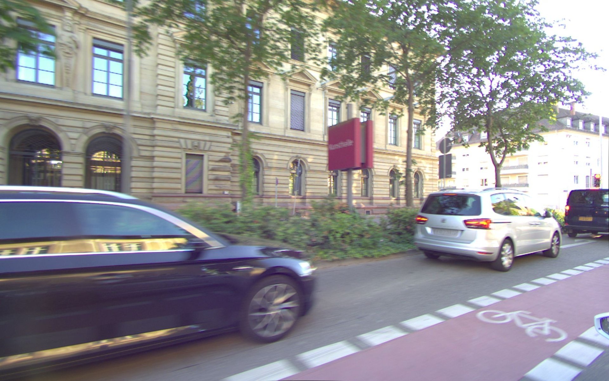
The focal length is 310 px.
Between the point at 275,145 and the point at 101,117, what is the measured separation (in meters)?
10.1

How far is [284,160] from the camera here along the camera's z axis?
72.1 ft

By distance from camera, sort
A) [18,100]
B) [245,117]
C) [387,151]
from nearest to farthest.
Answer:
[245,117], [18,100], [387,151]

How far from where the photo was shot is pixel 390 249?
798 centimetres

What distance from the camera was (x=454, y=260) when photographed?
24.3ft

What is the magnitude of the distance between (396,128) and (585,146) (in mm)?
37576

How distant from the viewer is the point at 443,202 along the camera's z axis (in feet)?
22.6

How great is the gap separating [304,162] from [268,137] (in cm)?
338

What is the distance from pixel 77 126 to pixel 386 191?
22311 mm

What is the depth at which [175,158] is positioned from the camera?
55.9ft

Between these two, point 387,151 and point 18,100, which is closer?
point 18,100

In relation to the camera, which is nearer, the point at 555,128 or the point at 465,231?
the point at 465,231

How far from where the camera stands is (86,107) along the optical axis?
14920mm

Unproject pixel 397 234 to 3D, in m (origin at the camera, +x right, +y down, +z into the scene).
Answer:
(2.70, 1.19, 9.28)

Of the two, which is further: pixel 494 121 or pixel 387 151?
pixel 387 151

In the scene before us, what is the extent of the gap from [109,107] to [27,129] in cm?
511

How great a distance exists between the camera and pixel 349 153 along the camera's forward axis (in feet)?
27.4

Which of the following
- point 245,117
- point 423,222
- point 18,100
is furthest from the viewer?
point 18,100

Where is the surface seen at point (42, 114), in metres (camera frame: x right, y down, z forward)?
(-11.88, -3.39, 14.05)

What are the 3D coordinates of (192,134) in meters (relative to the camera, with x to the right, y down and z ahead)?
(-6.41, -3.14, 17.46)

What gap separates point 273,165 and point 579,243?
53.3 ft

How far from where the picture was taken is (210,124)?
707 inches

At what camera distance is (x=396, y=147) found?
2859 cm
